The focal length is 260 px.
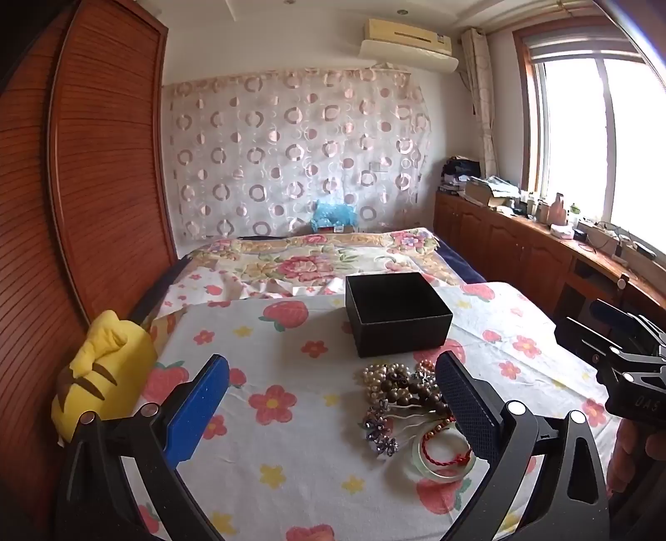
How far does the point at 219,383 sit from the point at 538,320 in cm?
51.6

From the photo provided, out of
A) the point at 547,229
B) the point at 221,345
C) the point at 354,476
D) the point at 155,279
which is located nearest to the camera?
the point at 354,476

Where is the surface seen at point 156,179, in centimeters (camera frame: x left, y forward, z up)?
(87.3, 97.2, 51.1)

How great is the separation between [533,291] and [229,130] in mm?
2475

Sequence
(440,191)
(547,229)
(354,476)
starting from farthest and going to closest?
1. (440,191)
2. (547,229)
3. (354,476)

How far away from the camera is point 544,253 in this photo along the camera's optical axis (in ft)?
3.516

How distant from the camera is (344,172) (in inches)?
80.31

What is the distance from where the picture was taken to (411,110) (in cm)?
178.6

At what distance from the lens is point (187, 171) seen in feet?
5.856

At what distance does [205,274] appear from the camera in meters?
1.045

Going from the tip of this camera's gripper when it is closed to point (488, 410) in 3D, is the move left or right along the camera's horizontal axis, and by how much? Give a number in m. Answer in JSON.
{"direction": "right", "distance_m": 0.050}

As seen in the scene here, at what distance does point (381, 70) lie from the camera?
159.3 cm

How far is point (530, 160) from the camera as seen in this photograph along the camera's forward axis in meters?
1.353

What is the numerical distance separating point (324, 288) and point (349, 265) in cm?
27.5

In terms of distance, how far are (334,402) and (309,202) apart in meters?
2.034

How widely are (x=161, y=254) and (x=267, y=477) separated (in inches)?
48.70

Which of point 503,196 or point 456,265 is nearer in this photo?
point 456,265

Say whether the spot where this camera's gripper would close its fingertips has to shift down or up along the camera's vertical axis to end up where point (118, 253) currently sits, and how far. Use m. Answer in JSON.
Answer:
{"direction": "up", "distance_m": 0.148}

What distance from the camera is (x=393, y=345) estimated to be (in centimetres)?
32.1

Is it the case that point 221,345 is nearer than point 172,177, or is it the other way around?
point 221,345

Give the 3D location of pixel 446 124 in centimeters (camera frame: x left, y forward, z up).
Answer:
(-105.5, 187.7, 147.4)

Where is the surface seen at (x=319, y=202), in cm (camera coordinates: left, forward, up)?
(10.9, 213.3, 69.2)

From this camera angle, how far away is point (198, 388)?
7.8 cm

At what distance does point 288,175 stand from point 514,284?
1.887m

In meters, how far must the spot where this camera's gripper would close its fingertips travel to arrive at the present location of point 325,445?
0.152

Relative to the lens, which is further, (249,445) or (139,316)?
(139,316)

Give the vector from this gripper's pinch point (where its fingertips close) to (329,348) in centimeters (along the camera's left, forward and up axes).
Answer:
(0.5, 21.4, -5.5)
